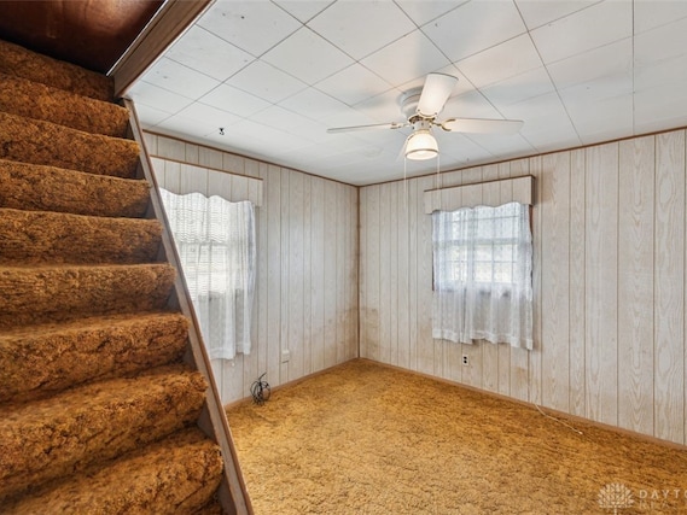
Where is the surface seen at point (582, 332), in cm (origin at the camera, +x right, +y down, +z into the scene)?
(214, 67, 299)

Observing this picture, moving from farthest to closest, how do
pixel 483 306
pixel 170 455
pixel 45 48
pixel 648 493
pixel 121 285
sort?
pixel 483 306, pixel 648 493, pixel 45 48, pixel 121 285, pixel 170 455

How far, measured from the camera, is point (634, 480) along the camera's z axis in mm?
2201

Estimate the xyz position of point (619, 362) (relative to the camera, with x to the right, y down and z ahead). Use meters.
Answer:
(2.33, 0.88, 2.81)

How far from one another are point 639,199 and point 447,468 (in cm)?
260

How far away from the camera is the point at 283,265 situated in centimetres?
370

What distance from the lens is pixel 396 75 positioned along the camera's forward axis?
5.91 feet

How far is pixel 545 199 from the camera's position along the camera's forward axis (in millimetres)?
3191

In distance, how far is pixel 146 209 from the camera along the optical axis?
1565 mm

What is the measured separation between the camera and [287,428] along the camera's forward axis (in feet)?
9.34

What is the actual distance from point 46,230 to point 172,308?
511mm

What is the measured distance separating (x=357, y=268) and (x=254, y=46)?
336 cm

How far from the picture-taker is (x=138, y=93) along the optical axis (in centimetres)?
206

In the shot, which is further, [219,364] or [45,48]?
[219,364]

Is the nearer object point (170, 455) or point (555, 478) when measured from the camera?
point (170, 455)

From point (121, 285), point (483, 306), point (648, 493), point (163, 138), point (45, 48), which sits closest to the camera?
point (121, 285)

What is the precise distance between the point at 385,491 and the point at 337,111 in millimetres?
2495

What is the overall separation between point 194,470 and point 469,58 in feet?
6.73

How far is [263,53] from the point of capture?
164cm

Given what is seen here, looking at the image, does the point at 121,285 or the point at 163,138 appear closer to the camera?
the point at 121,285

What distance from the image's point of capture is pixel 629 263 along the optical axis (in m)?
2.76

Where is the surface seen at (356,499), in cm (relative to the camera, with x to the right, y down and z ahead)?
(8, 148, 204)

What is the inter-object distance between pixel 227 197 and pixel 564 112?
2.75 m
